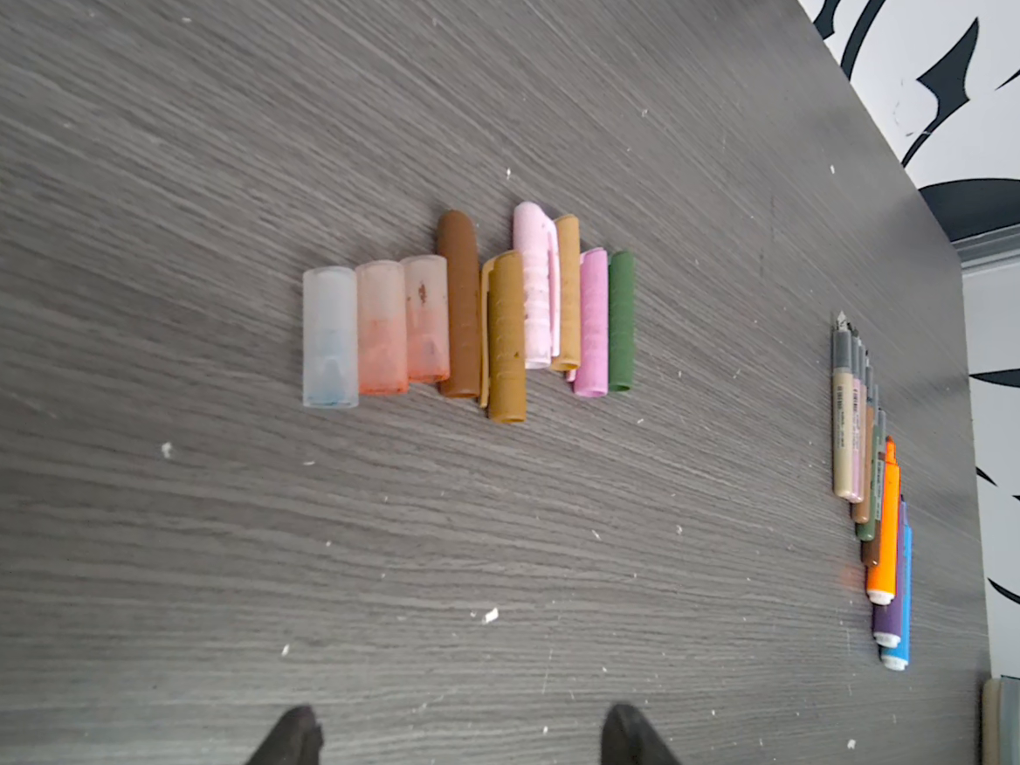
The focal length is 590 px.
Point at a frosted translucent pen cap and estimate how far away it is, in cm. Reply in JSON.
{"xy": [327, 285], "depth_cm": 16.4}
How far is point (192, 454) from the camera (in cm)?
14.8
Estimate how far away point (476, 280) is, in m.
0.200
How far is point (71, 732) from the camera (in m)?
0.127
